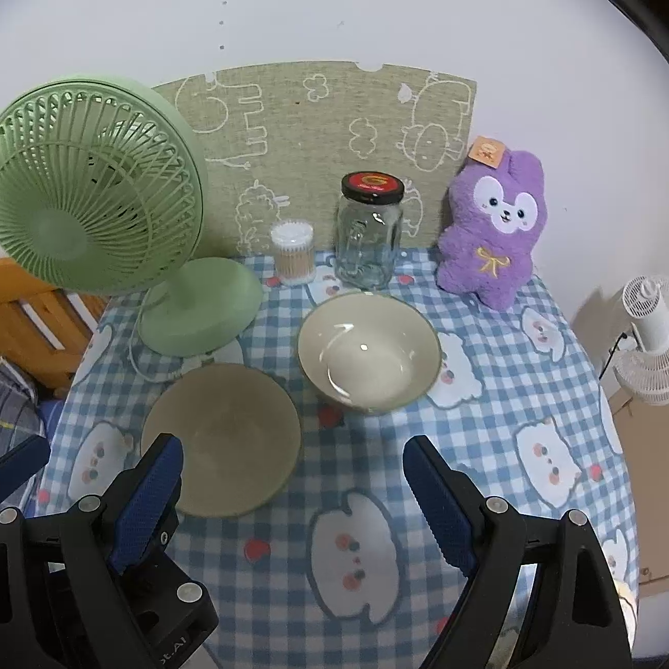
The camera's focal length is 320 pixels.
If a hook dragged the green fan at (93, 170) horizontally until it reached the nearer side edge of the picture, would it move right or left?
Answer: left
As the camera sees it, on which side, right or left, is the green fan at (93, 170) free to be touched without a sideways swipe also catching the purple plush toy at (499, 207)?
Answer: left
